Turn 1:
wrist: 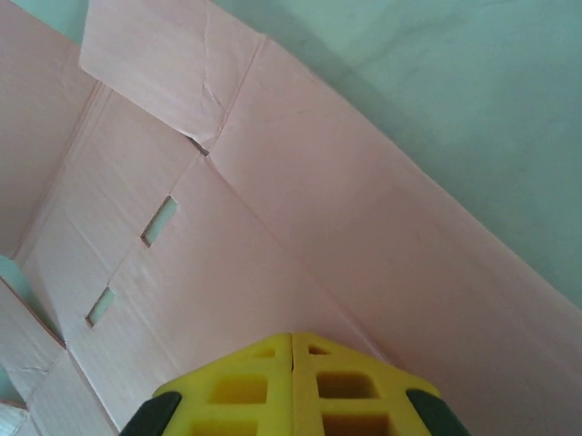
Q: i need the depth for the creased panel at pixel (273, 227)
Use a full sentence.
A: The picture puts the creased panel at pixel (273, 227) at a depth of 9.9 centimeters.
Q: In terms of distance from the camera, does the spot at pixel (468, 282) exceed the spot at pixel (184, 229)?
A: no
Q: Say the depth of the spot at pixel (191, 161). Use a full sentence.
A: From the viewpoint of this photo, the spot at pixel (191, 161) is 11.1 centimeters away.
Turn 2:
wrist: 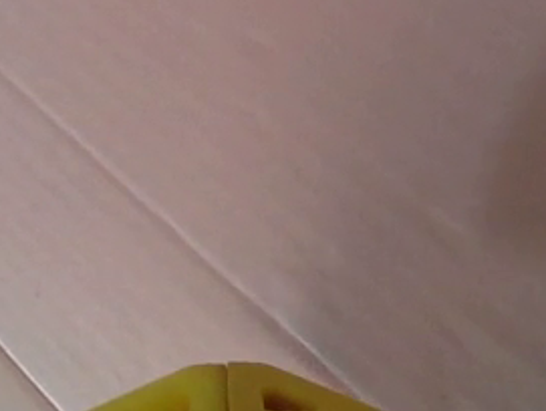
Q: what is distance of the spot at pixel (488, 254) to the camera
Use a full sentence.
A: The spot at pixel (488, 254) is at a depth of 9.2 centimeters.
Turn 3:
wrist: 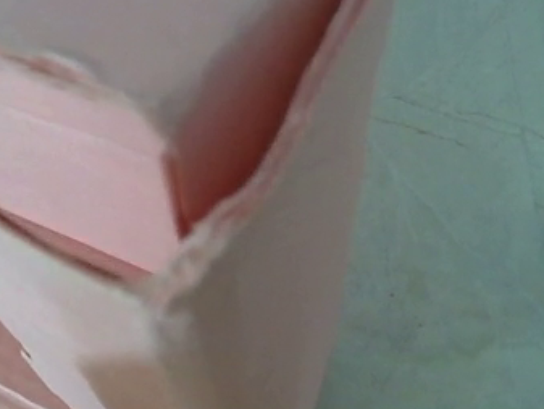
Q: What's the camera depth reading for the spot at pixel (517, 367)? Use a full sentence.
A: The spot at pixel (517, 367) is at a depth of 14.1 centimeters.
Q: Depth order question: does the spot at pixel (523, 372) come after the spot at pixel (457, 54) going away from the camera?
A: no
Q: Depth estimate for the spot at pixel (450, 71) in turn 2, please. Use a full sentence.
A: The depth of the spot at pixel (450, 71) in turn 2 is 8.9 centimeters.
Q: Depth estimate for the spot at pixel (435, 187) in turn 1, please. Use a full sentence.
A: The spot at pixel (435, 187) in turn 1 appears at a camera distance of 7.8 centimeters.
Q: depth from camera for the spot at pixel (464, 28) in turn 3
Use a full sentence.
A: The spot at pixel (464, 28) in turn 3 is at a depth of 16.4 centimeters.
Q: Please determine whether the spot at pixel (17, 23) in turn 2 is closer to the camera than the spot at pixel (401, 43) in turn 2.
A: no
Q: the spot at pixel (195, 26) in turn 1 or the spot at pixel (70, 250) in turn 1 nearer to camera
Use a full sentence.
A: Depth-wise, of the spot at pixel (195, 26) in turn 1 and the spot at pixel (70, 250) in turn 1, the nearer is the spot at pixel (195, 26) in turn 1.
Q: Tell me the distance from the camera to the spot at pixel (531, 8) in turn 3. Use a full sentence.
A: The camera sees the spot at pixel (531, 8) in turn 3 at a depth of 16.4 centimeters.
